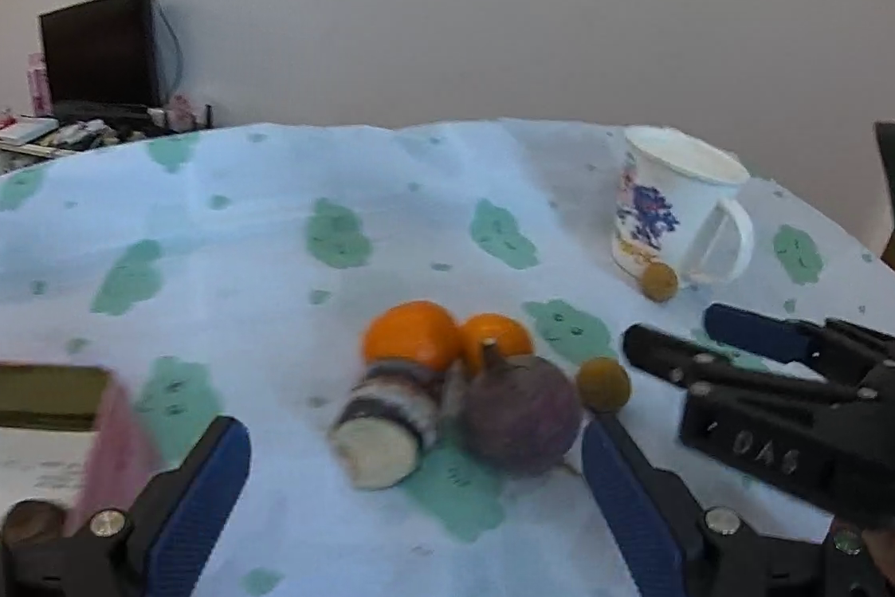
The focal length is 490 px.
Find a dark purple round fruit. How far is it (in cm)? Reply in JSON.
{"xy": [523, 414], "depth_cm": 17.6}
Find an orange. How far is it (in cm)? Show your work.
Position in the image: (417, 331)
Edges: (368, 327), (459, 339)
Span in pixels = √((459 − 368)² + (339 − 327)²) = 92 px
Real span ≈ 4.1 cm
Depth = focal length × real span ÷ span in pixels = 490 × 4.1 ÷ 92 = 21.8 cm
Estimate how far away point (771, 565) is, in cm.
5.6
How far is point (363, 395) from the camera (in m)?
0.186
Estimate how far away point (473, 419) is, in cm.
18.7
